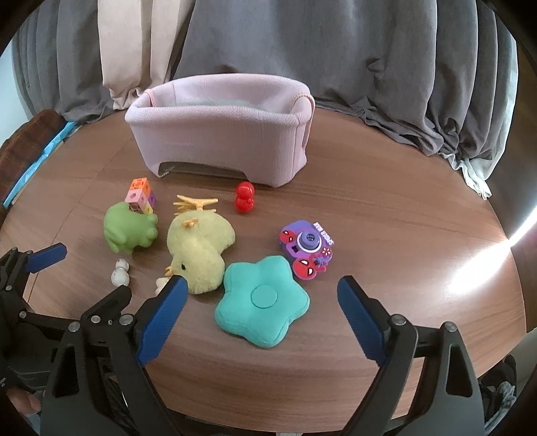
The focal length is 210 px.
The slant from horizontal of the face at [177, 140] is 82 deg.
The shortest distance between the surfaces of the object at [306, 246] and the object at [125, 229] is 12.4 cm.
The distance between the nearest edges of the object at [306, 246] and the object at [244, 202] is 4.5 cm.
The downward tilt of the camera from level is 52 deg.
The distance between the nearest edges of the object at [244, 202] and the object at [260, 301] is 6.9 cm.
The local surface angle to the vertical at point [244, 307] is 80 deg.
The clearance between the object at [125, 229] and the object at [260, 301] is 8.4 cm.
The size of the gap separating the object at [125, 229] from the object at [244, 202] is 8.8 cm.
